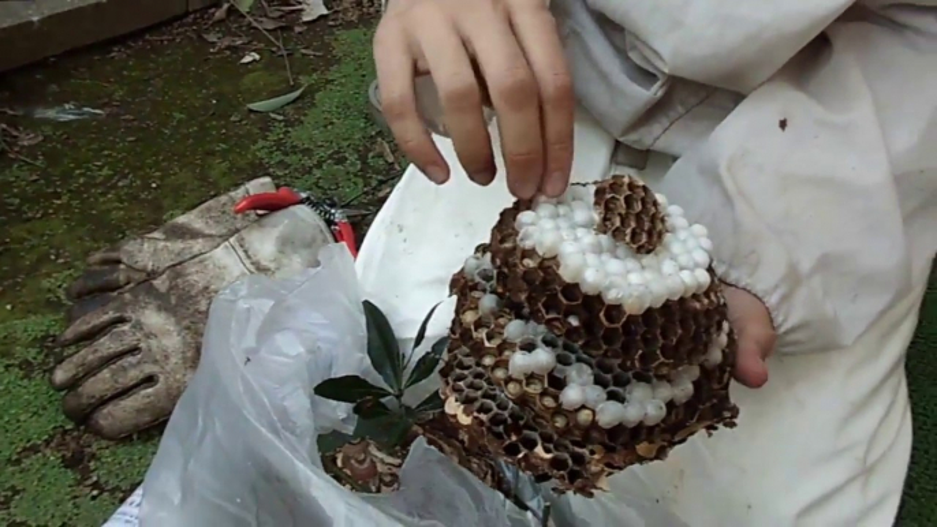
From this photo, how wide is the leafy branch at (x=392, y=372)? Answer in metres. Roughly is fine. Approximately 0.07 m
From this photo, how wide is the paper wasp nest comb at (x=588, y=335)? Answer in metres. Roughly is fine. Approximately 0.14 m
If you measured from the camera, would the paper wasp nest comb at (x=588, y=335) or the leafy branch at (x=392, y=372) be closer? The paper wasp nest comb
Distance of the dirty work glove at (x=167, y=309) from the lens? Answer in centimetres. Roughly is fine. Approximately 111 cm
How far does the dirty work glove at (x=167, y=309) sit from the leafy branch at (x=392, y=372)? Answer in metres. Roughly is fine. Approximately 0.38 m
